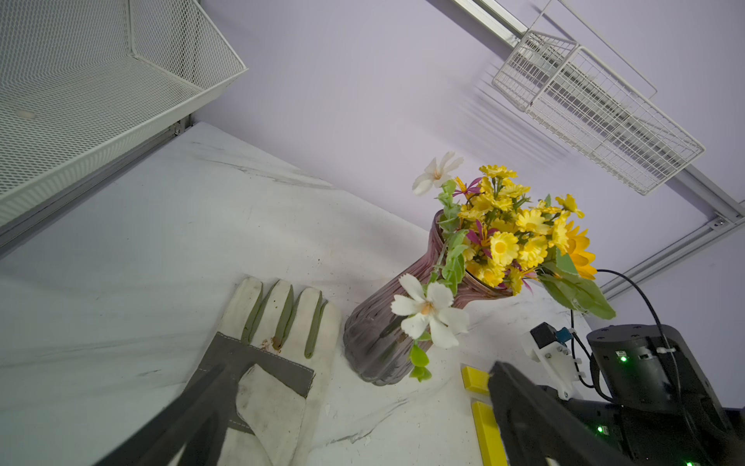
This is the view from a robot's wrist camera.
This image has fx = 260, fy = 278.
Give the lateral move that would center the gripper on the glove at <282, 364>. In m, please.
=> left 0.098
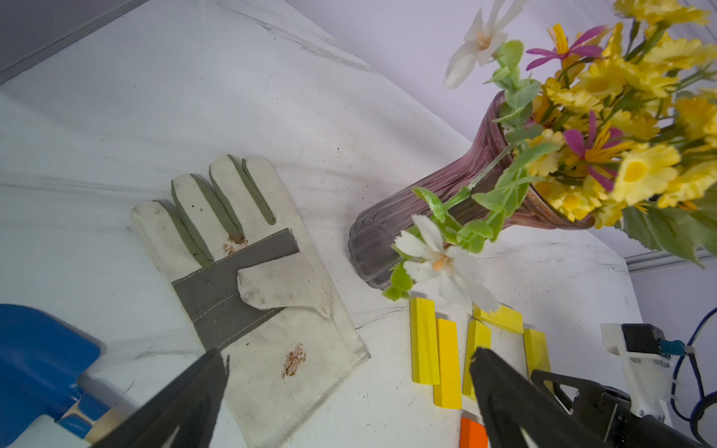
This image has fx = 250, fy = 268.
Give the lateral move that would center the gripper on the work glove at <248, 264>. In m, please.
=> left 0.108
